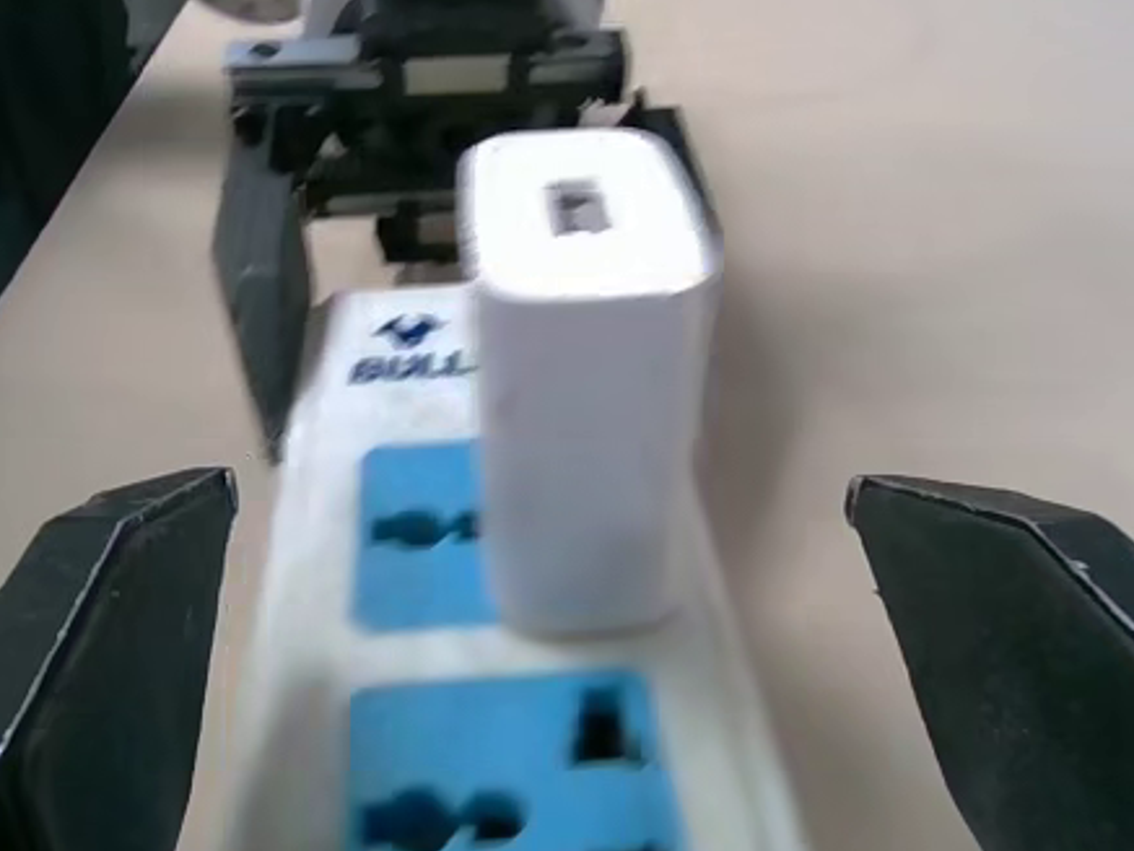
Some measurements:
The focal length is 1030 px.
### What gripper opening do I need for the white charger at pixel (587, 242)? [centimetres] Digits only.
2.1

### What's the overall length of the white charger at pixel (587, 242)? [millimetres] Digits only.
56

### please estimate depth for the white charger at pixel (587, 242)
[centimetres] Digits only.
10.0

